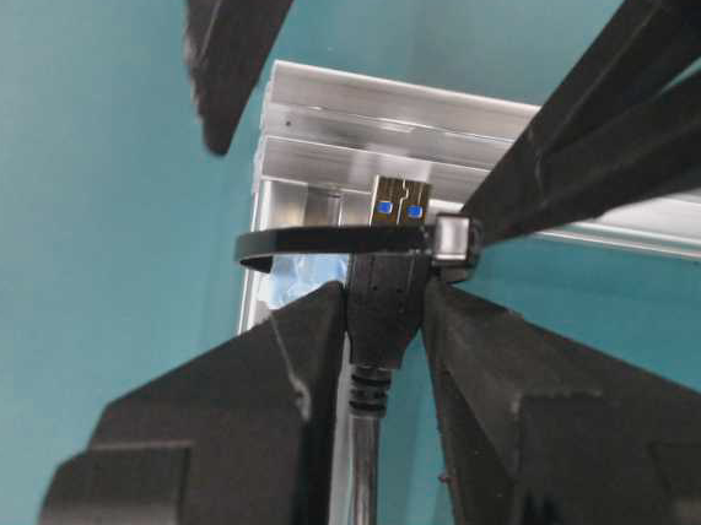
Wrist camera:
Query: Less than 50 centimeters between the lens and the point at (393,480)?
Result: yes
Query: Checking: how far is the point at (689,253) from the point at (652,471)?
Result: 17.1 centimeters
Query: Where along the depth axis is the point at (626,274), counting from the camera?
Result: 23.8 centimeters
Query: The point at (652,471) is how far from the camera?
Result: 7.1 centimeters
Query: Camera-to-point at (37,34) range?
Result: 21.0 centimeters
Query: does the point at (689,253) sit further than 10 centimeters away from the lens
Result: yes
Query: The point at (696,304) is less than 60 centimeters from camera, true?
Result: yes
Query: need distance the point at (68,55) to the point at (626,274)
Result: 17.0 centimeters
